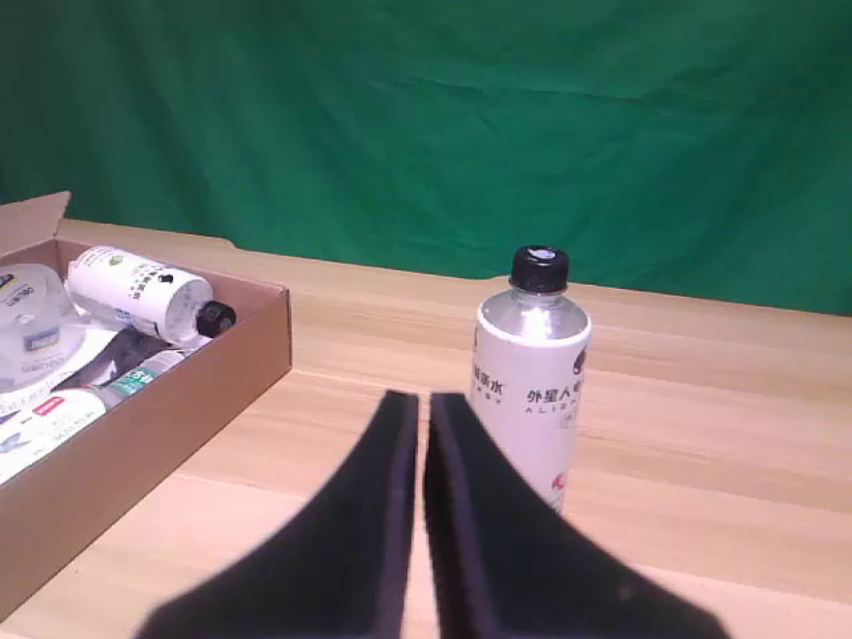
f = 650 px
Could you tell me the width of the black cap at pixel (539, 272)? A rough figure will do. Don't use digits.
three centimetres
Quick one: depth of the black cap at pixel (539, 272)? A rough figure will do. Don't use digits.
thirty-five centimetres
